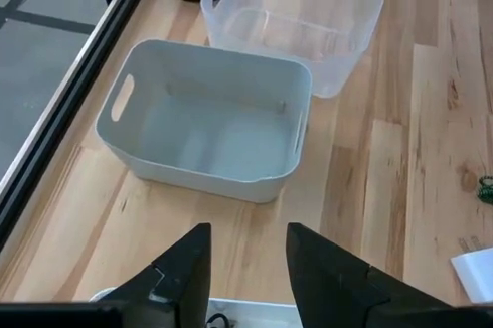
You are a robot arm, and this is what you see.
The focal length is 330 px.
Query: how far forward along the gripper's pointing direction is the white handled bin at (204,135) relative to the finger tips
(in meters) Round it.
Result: 0.29m along the approach axis.
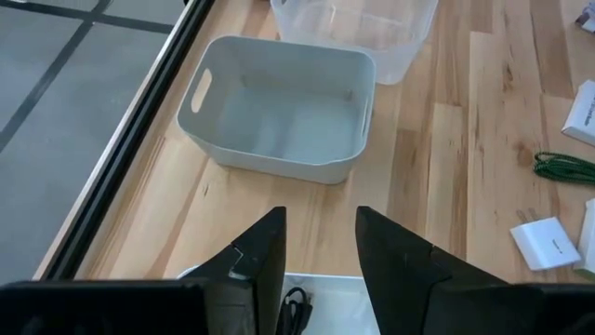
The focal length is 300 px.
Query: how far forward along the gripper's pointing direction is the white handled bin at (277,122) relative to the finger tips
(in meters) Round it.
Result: 0.29m along the approach axis.
